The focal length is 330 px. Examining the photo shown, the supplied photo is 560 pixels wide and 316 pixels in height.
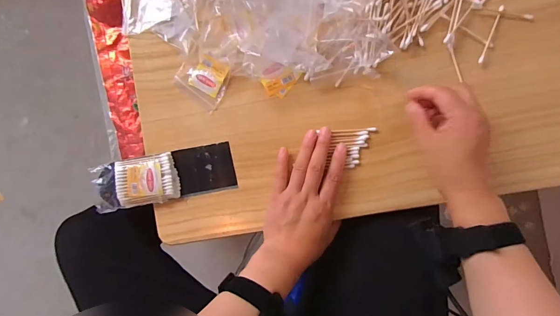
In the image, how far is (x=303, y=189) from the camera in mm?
385

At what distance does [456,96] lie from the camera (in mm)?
340

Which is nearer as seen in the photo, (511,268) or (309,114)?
(511,268)

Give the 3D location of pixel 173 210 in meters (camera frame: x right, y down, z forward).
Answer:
(-0.137, 0.068, 0.421)

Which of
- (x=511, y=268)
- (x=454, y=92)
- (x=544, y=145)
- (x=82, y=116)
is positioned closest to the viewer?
(x=511, y=268)

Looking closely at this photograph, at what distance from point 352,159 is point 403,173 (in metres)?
0.06

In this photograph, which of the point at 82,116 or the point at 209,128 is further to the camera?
the point at 82,116

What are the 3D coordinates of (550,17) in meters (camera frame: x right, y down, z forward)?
(0.312, -0.162, 0.393)

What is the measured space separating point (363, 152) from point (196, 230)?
0.23 m

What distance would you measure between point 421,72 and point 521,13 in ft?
0.42

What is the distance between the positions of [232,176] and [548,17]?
1.360ft

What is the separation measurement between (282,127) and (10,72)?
102.1 cm

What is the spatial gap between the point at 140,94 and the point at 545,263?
40.47 inches

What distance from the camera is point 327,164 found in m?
0.39

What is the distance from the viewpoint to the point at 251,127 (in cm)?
41.4

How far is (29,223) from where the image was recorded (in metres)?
1.01

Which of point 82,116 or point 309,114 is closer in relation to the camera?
point 309,114

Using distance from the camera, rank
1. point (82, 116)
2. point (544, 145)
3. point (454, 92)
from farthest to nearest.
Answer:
point (82, 116)
point (544, 145)
point (454, 92)

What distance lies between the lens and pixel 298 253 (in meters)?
0.37

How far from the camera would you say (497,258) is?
292 mm

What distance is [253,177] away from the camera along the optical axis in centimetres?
41.5

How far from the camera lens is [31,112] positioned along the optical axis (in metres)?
1.01

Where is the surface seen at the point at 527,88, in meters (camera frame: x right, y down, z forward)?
(0.287, -0.080, 0.392)
